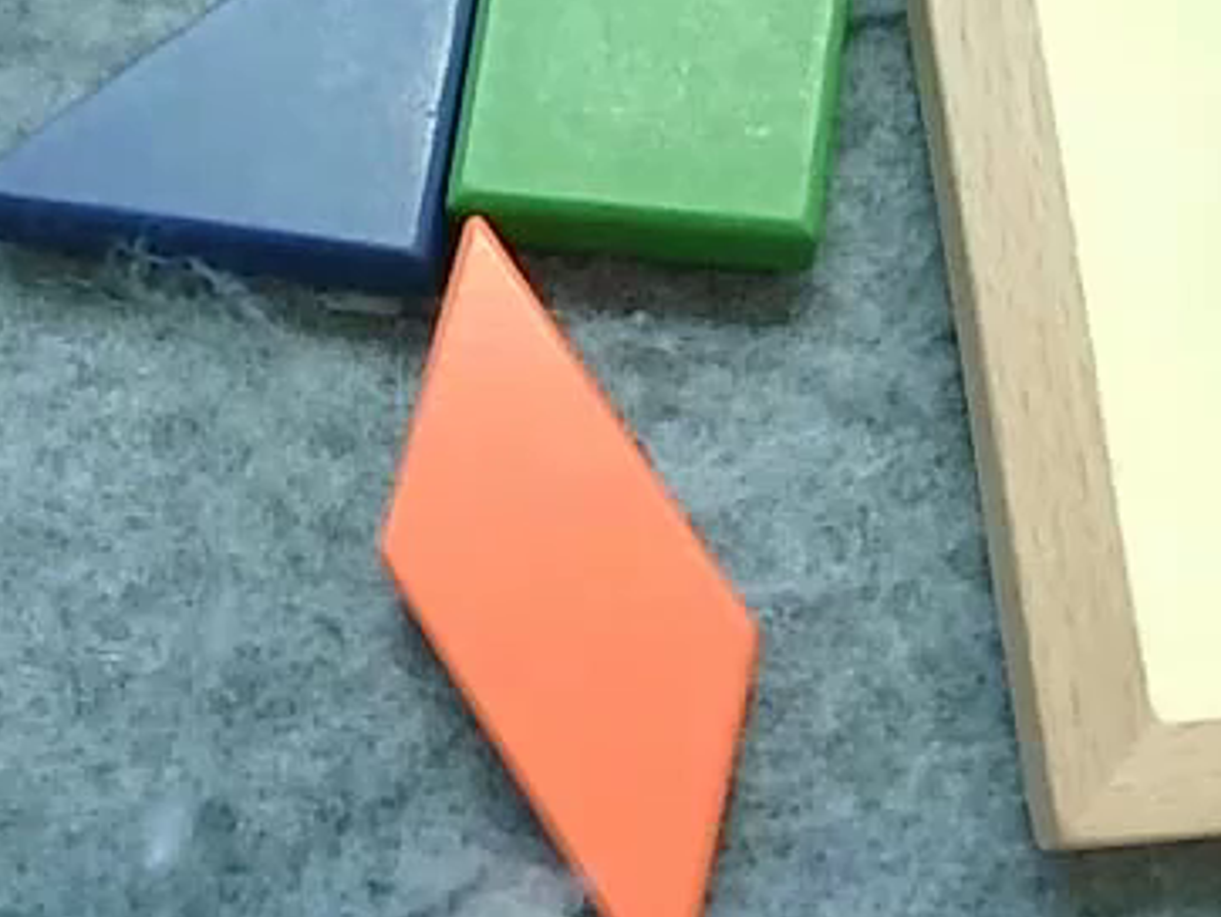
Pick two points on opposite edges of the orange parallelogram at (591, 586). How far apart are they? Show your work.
True size: about 2.5 cm
Opposite edges: (451, 675), (690, 524)
Size in the image = sqrt((690 - 451)^2 + (675 - 524)^2) = 283 px
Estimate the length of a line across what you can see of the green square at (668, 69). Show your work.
True size: about 3.4 cm
Opposite edges: (473, 50), (839, 86)
Size in the image = sqrt((839 - 473)^2 + (86 - 50)^2) = 368 px
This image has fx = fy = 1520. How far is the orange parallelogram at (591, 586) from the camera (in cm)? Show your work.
Distance = focal length * true size / size in the image = 1520 * 2.5 / 283 = 13.4 cm
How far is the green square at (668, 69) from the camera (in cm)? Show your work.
Distance = focal length * true size / size in the image = 1520 * 3.4 / 368 = 14.0 cm
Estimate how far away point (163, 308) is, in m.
0.149
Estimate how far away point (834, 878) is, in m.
0.136
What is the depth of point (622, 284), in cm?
14.7
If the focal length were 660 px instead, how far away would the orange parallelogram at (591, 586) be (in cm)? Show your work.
Distance = focal length * true size / size in the image = 660 * 2.5 / 283 = 5.8 cm
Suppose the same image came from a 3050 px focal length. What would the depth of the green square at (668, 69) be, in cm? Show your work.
Distance = focal length * true size / size in the image = 3050 * 3.4 / 368 = 28.2 cm
